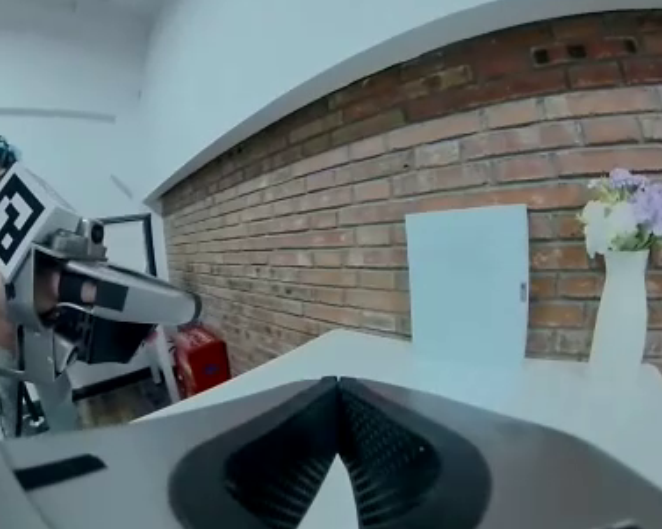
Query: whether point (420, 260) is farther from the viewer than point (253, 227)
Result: No
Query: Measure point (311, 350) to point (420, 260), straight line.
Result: Around 36.2 centimeters
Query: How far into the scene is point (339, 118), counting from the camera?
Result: Around 72.2 centimeters
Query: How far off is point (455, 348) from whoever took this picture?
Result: Around 53.5 centimeters
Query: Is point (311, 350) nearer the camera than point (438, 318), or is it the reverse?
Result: Point (438, 318)
